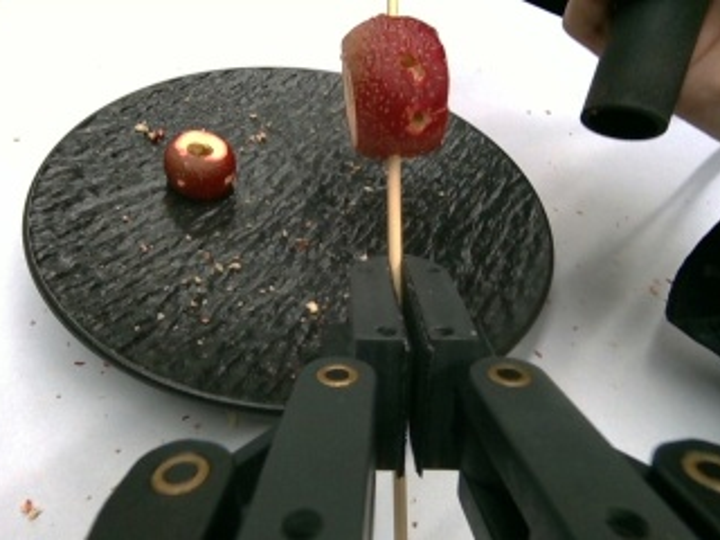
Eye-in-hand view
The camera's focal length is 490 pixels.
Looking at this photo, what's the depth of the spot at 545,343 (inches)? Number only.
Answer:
7.7
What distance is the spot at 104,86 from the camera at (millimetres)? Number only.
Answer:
274
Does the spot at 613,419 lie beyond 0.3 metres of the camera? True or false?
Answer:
false
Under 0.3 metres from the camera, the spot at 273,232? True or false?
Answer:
true
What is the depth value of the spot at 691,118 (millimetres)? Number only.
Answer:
150
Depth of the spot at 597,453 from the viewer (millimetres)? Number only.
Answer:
56
